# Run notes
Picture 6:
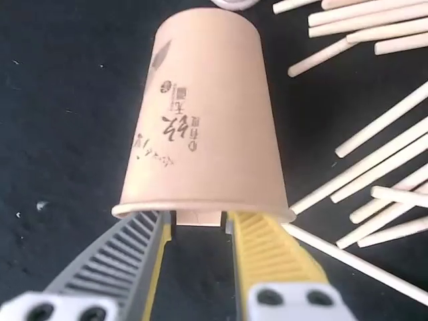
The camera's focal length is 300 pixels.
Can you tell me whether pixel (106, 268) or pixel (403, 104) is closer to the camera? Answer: pixel (106, 268)
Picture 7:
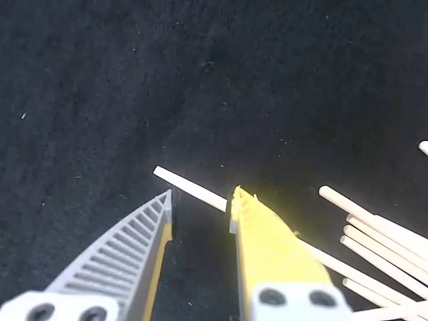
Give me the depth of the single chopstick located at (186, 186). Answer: 152 mm
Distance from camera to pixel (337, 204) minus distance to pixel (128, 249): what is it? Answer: 62 mm
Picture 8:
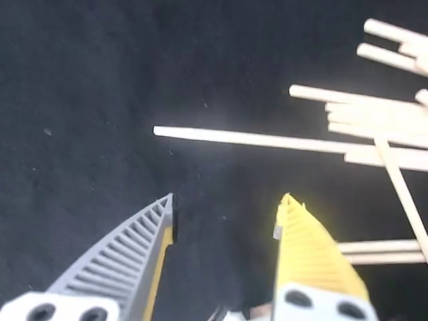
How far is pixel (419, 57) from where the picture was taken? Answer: 165 mm
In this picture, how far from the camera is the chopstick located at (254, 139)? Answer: 181 mm
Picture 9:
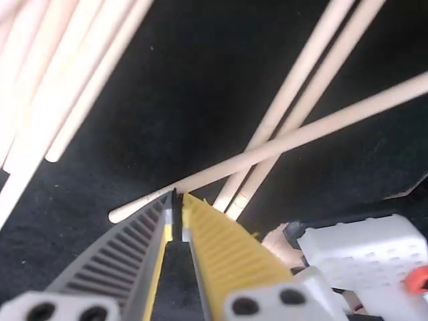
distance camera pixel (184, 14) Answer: 95 mm
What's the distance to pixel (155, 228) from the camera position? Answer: 106 mm
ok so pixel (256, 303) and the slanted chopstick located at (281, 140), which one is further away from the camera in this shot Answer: the slanted chopstick located at (281, 140)
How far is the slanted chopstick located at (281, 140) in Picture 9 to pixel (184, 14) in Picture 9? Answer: 58 mm
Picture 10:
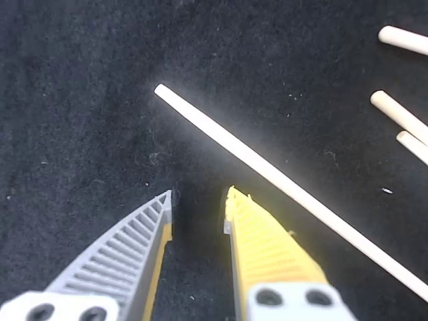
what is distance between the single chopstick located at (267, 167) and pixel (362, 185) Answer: 41 mm
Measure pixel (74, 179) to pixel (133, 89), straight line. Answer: 43 mm
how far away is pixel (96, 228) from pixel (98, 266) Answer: 49 mm
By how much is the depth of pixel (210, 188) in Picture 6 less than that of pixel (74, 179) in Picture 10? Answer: 29 mm
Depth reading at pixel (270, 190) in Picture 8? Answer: 186 mm
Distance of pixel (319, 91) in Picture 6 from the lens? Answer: 167 mm
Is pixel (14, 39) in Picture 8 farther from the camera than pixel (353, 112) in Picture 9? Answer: yes
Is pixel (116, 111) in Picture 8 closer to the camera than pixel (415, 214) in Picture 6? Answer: no
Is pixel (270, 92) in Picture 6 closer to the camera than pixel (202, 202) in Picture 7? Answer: no
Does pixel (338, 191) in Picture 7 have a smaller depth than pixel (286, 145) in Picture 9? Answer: no
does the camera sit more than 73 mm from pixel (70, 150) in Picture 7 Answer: yes
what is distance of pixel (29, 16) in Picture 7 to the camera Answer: 151 mm
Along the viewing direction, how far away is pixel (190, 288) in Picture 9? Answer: 169 mm
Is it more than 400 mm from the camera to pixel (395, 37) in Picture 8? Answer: no
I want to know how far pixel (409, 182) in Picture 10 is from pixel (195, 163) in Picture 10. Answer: 90 mm
